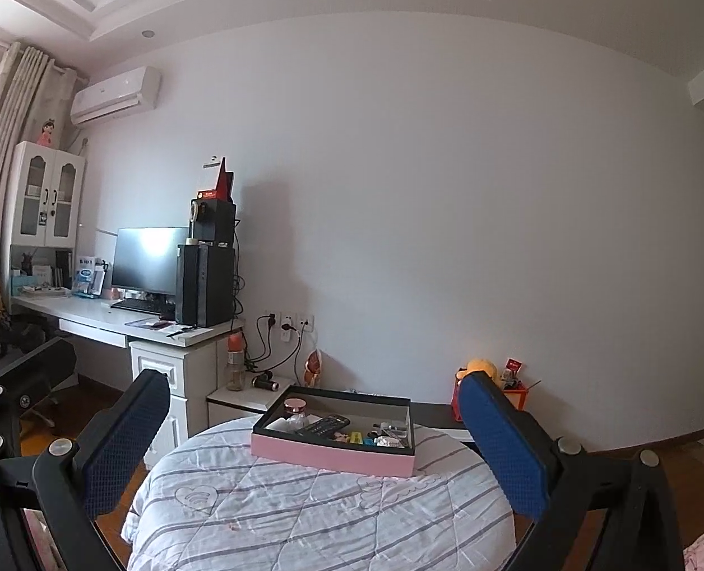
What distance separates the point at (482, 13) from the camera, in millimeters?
1456 mm
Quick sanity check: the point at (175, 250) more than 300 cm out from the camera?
no
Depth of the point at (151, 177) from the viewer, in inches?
70.5 in
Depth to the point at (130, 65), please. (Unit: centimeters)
182.4 cm
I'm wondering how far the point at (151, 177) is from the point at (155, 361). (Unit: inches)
48.2 in
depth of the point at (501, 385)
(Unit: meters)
1.409 m
